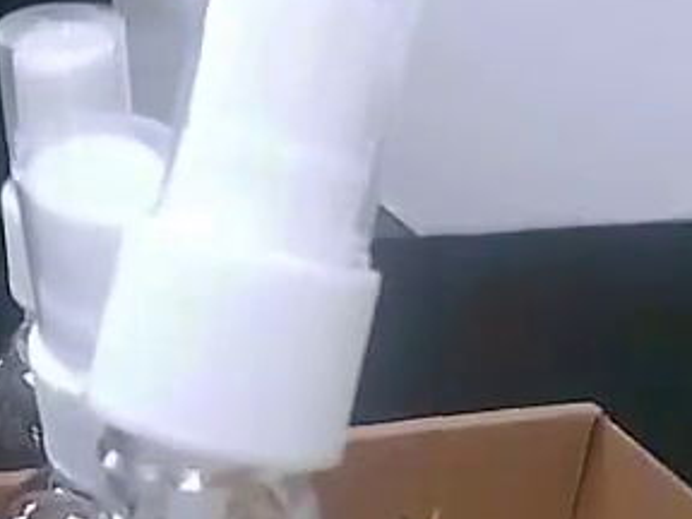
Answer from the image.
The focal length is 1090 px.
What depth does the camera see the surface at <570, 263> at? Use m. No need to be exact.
0.53
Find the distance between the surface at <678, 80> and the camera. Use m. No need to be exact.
0.93
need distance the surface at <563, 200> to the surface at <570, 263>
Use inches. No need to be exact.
22
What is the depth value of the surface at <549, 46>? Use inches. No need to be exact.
41
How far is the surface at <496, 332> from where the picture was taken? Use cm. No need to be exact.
45
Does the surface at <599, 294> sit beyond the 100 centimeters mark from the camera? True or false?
false
